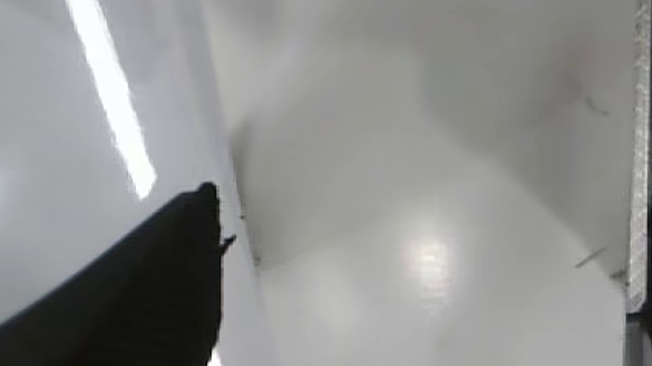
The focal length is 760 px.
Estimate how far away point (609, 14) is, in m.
0.109
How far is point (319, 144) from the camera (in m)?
0.121
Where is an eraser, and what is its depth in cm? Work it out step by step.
Position in the image: (434, 156)
Endpoints: (237, 171), (624, 171)
Apparent span = 624 - 237 = 387 px
Actual span ≈ 6.2 cm
Depth = focal length · actual span / apparent span = 760 · 6.2 / 387 = 12.2 cm
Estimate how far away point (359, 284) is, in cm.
13.2
